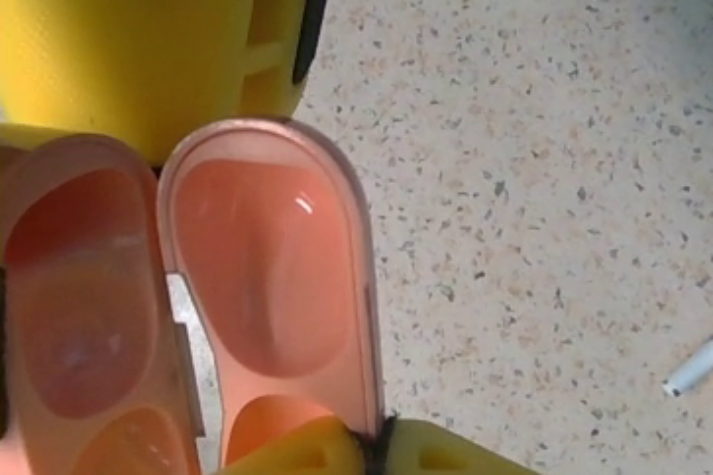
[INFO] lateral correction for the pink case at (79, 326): Left by 1.3 in.
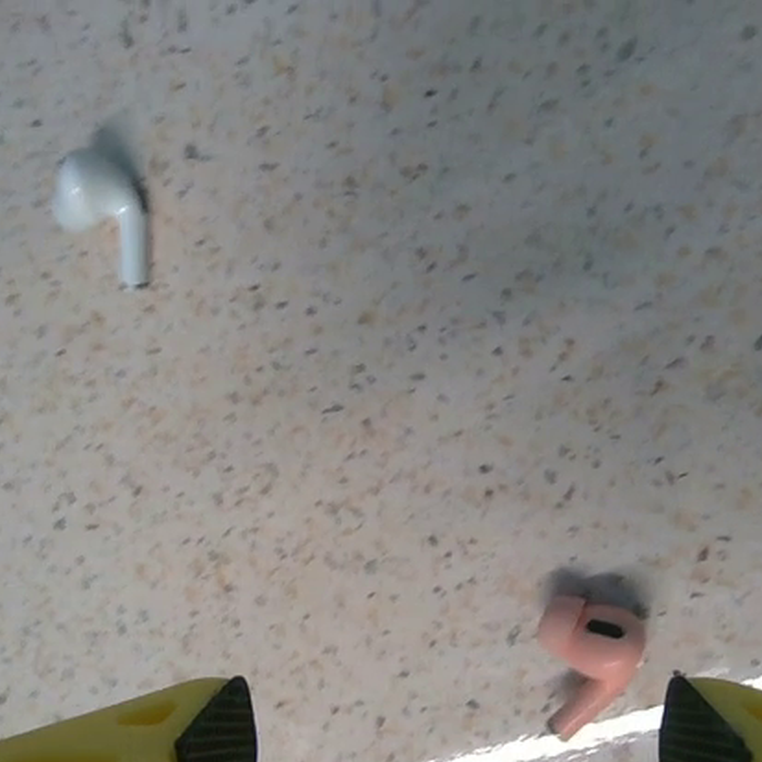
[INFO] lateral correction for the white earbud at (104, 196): Left by 3.2 in.
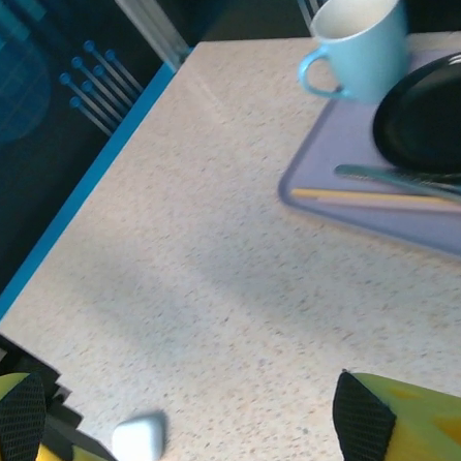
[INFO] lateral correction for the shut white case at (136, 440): Left by 1.9 in.
